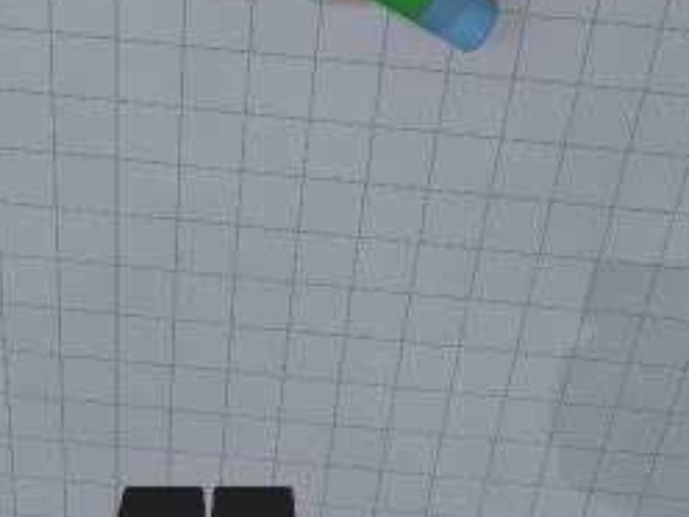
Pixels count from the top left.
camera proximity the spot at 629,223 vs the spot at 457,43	The spot at 457,43
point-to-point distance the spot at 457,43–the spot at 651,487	12.6 cm
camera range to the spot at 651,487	25.5 cm
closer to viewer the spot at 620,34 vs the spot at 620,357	The spot at 620,34
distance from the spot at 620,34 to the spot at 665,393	8.6 cm
